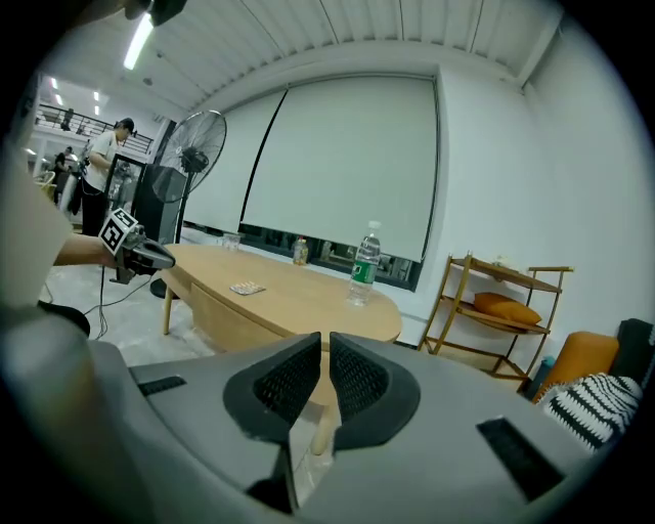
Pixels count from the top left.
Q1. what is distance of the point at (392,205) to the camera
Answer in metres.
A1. 1.060 m

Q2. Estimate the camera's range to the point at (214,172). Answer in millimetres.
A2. 1739 mm

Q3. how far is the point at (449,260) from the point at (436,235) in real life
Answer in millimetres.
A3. 188 mm

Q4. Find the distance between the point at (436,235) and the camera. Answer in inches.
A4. 33.4 in

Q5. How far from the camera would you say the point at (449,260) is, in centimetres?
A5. 73.9 cm

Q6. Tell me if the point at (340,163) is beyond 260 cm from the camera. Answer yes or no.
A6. no

